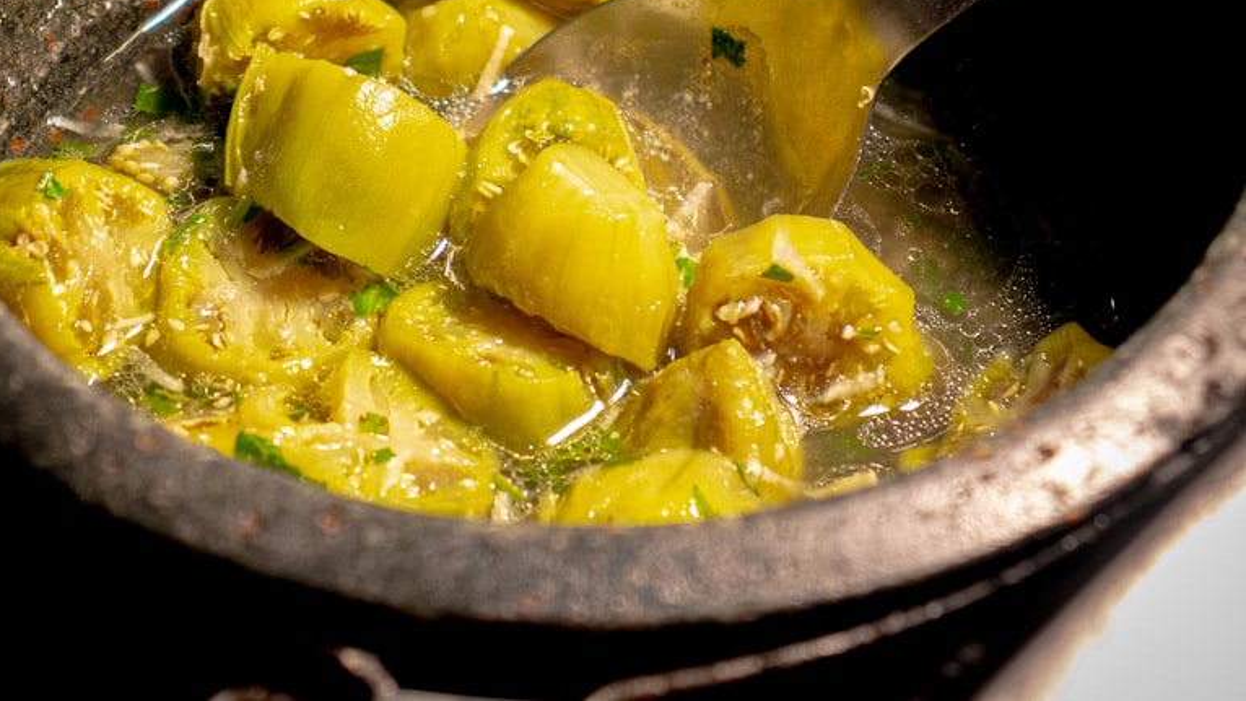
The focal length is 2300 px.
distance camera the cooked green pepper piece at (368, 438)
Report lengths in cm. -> 33.6cm.
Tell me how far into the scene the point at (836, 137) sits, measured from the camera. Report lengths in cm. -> 38.4cm.
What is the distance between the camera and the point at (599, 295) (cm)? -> 34.7cm.
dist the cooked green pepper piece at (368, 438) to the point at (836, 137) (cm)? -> 10.1cm.
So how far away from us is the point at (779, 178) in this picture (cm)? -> 39.1cm.
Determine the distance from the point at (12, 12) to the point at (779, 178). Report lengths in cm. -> 13.4cm.
